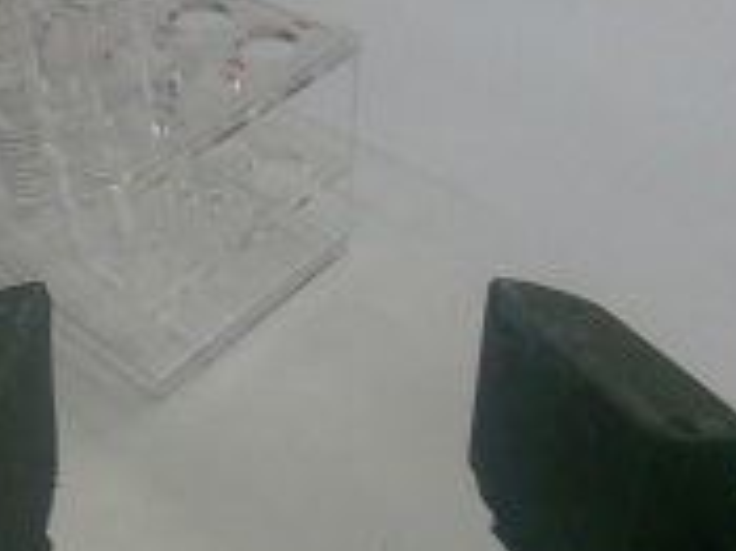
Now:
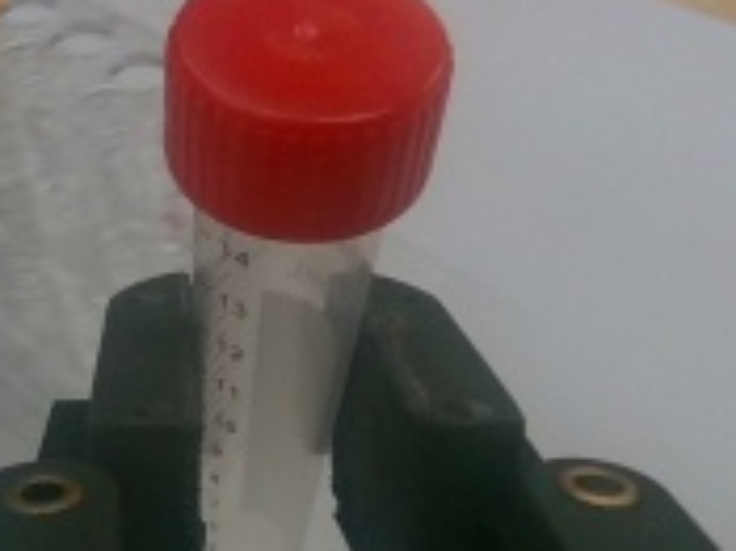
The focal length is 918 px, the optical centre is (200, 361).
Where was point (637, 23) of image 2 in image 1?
out of view
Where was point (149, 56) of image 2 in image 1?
out of view
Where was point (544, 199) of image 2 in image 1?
[536, 119]
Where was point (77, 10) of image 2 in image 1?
out of view
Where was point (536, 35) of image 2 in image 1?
out of view
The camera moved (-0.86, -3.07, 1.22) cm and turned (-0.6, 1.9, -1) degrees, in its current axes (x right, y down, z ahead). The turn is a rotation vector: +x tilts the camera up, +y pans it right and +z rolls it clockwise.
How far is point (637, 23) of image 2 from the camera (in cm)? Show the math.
In image 1: out of view, so can't triangulate
Depth ≈ 37.6 cm
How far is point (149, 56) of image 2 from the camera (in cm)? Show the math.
In image 1: out of view, so can't triangulate
Depth ≈ 24.4 cm
